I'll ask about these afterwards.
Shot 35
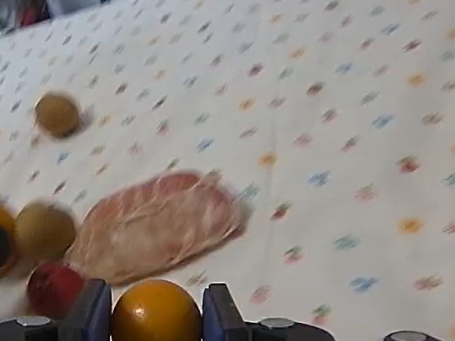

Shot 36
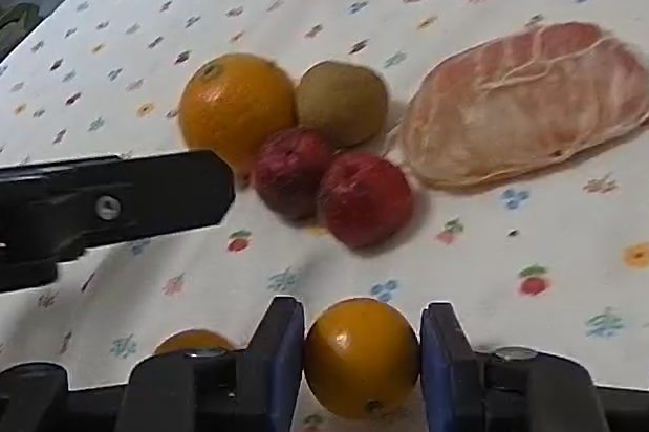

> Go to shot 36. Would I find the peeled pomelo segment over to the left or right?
Right.
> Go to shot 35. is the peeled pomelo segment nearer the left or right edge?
Left.
